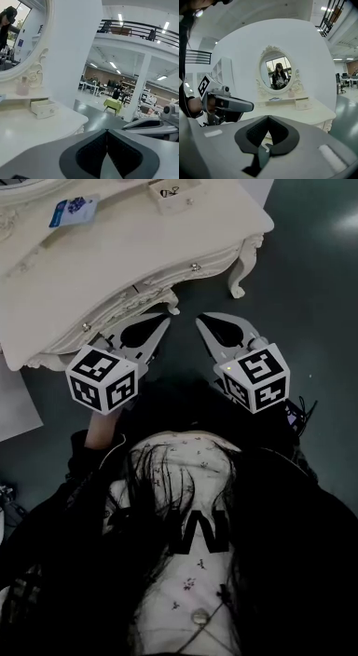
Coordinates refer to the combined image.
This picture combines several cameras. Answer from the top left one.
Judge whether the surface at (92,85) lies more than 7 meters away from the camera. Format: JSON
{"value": false}
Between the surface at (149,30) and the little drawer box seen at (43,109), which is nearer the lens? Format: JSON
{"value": "little drawer box seen at (43,109)"}
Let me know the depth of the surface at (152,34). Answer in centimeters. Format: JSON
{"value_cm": 215.8}
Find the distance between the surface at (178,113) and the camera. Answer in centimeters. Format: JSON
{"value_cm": 10.2}
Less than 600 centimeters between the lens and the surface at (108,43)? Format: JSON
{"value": true}
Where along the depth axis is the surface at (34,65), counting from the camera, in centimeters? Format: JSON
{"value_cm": 53.5}
